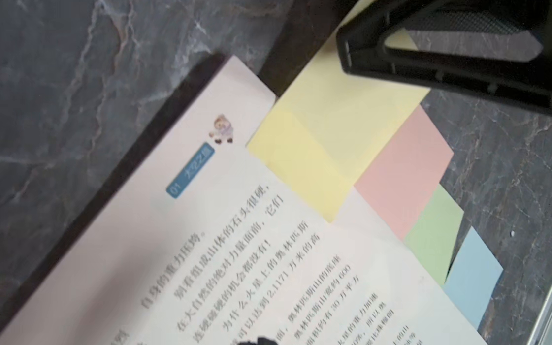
> Work out how far the surface at (128, 128) is from the camera's viewpoint. Give it in inches.
4.4
> Compute the depth of the surface at (241, 63) in camera coordinates. Give it in inches.
4.8
> Judging by depth only, is the surface at (165, 249) nearer to the viewer than the surface at (404, 172)? Yes or no?
yes
> How far does the camera sit from the surface at (121, 14) in inches?
4.2
